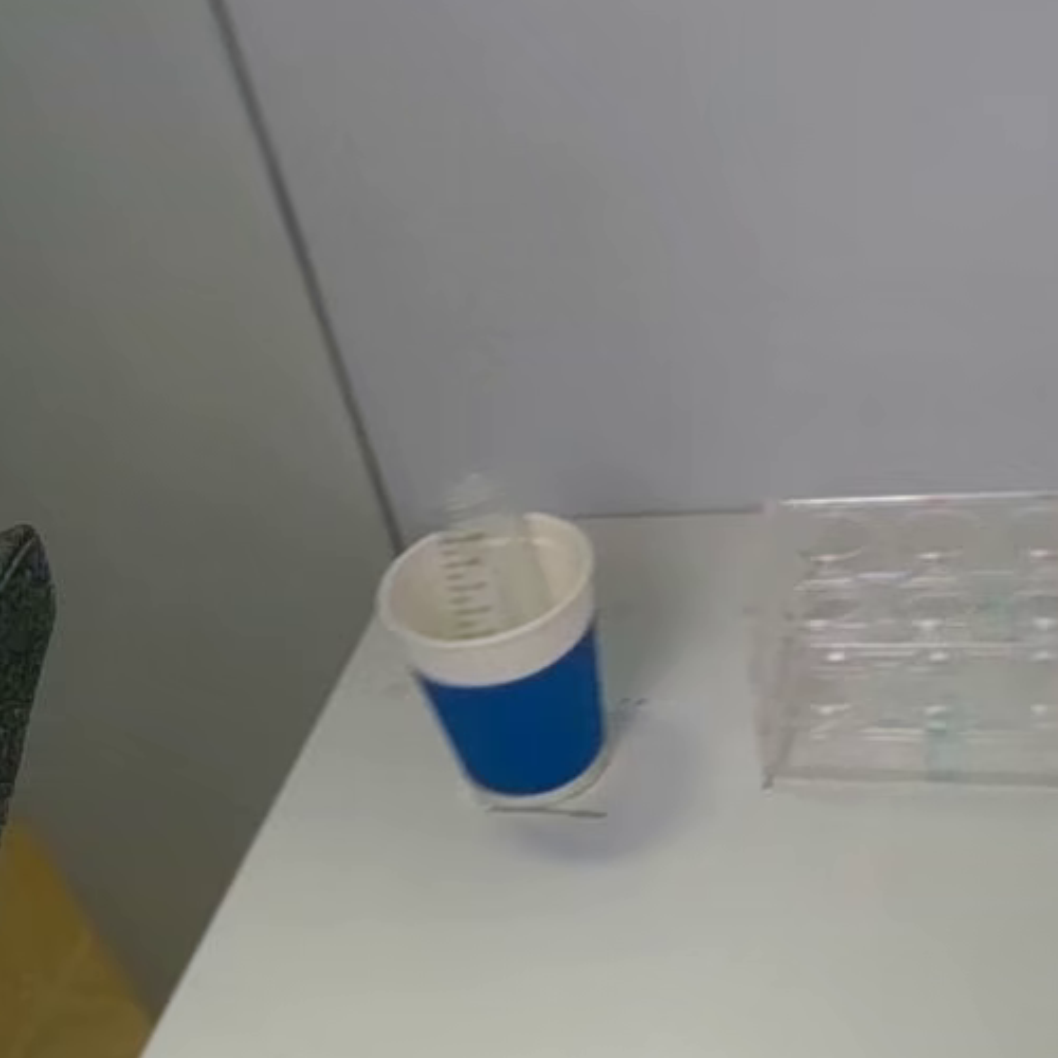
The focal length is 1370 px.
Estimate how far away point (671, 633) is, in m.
0.615
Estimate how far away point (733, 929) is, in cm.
47.6
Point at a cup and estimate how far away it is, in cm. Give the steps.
Position in the image: (511, 684)
Opposite edges: (420, 684), (596, 645)
Apparent span = √((596 - 420)² + (684 - 645)²) = 180 px
Real span ≈ 6.7 cm
Depth = focal length × real span / apparent span = 1370 × 6.7 / 180 = 51.0 cm
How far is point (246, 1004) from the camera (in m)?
0.502
